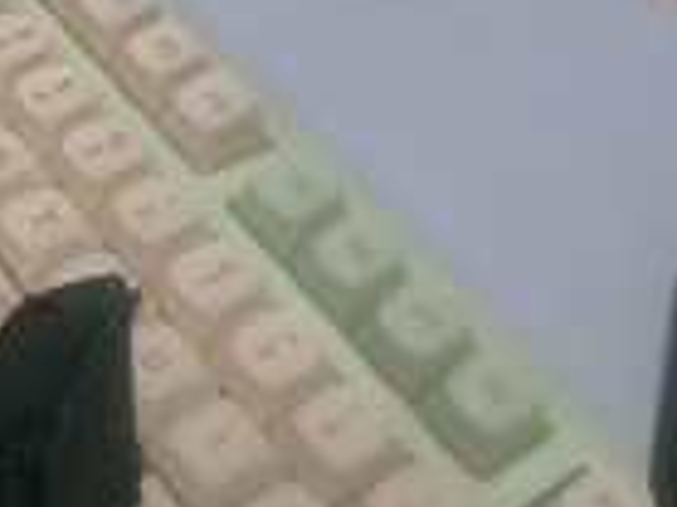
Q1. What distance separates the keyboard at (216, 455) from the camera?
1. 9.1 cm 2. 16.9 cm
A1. 2.

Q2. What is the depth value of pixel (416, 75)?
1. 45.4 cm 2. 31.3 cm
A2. 2.

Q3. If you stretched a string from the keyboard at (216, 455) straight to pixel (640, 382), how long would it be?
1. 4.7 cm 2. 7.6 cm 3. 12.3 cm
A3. 3.

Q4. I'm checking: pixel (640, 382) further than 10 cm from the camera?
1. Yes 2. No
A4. 1.

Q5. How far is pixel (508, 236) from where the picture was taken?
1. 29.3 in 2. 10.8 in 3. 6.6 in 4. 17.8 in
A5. 2.

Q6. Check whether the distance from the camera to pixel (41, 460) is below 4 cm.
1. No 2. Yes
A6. 1.

